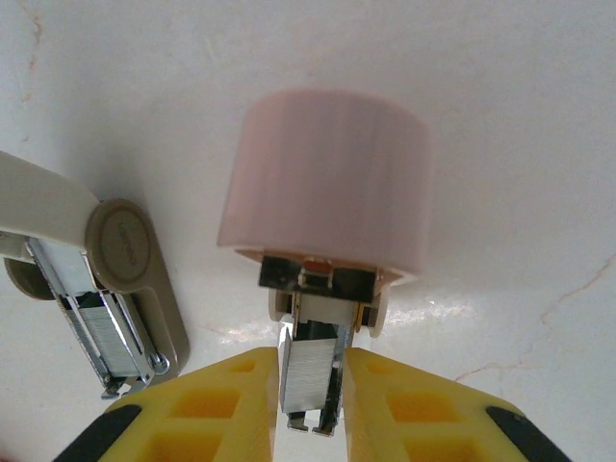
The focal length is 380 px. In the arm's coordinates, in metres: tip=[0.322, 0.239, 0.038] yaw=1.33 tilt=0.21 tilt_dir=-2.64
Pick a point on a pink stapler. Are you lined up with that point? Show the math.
Pink stapler: at (327, 182)
Spot straight below the gripper: (311, 366)
Gap right in the picture ≈ 0.005 m
Gap up in the picture ≈ 0.048 m
Picture right, in the arm's axes = (cos(yaw), sin(yaw)) = (cos(1.33), sin(1.33)) = (0.238, 0.971)
Picture up, in the arm's axes = (-sin(yaw), cos(yaw)) = (-0.971, 0.238)
Move = gap right * picture right + gap up * picture up = 0.005 * (0.238, 0.971) + 0.048 * (-0.971, 0.238) = (-0.045, 0.016) m
Goal = tip + move = (0.322, 0.239) + (-0.045, 0.016) = (0.277, 0.255) m
Length of the move = sqrt((-0.045)^2 + 0.016^2) = 0.048 m
Lined up (within 0.02 m)? 0.048 >= 0.02, so no
